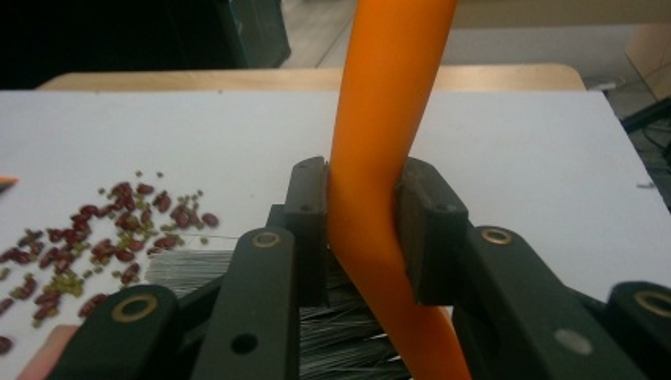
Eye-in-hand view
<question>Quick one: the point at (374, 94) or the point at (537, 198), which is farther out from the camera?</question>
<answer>point at (537, 198)</answer>
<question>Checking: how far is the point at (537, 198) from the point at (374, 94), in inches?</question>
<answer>7.7</answer>
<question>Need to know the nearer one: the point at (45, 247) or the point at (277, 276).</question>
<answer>point at (277, 276)</answer>
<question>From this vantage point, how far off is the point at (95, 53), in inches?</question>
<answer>49.1</answer>
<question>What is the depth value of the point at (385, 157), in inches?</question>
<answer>3.5</answer>
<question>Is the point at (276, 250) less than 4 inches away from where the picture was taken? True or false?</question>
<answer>true</answer>
